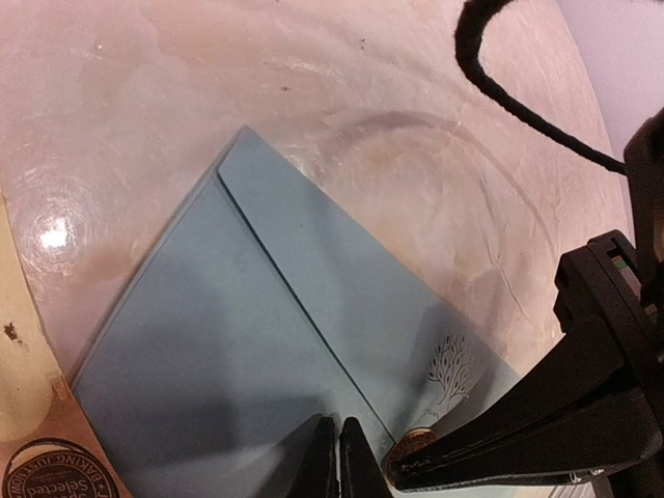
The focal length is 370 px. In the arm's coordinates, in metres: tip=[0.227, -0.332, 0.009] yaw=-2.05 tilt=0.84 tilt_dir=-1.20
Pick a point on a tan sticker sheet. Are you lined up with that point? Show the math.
Tan sticker sheet: at (47, 462)
Where the gripper would land if it went straight down: (327, 426)
Offset right in the picture: about -0.075 m
Offset up in the picture: about 0.002 m
Picture right, in the arm's axes = (cos(yaw), sin(yaw)) = (cos(-2.05), sin(-2.05)) = (-0.461, -0.887)
Picture up, in the arm's axes = (-sin(yaw), cos(yaw)) = (0.887, -0.461)
Move = offset right * picture right + offset up * picture up = -0.075 * (-0.461, -0.887) + 0.002 * (0.887, -0.461) = (0.036, 0.066) m
Target = tip + move = (0.227, -0.332) + (0.036, 0.066) = (0.263, -0.266) m
Distance to move = sqrt(0.036^2 + 0.066^2) = 0.075 m
Lined up (within 0.02 m)? 0.075 >= 0.02, so no
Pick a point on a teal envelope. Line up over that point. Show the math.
Teal envelope: at (259, 343)
Where the gripper would land if it went straight down: (327, 426)
Offset right in the picture: about -0.021 m
Offset up in the picture: about 0.027 m
Picture right, in the arm's axes = (cos(yaw), sin(yaw)) = (cos(-2.05), sin(-2.05)) = (-0.461, -0.887)
Picture up, in the arm's axes = (-sin(yaw), cos(yaw)) = (0.887, -0.461)
Move = offset right * picture right + offset up * picture up = -0.021 * (-0.461, -0.887) + 0.027 * (0.887, -0.461) = (0.034, 0.006) m
Target = tip + move = (0.227, -0.332) + (0.034, 0.006) = (0.261, -0.326) m
Distance to move = sqrt(0.034^2 + 0.006^2) = 0.035 m
Lined up before the move (within 0.02 m)? 0.035 >= 0.02, so no
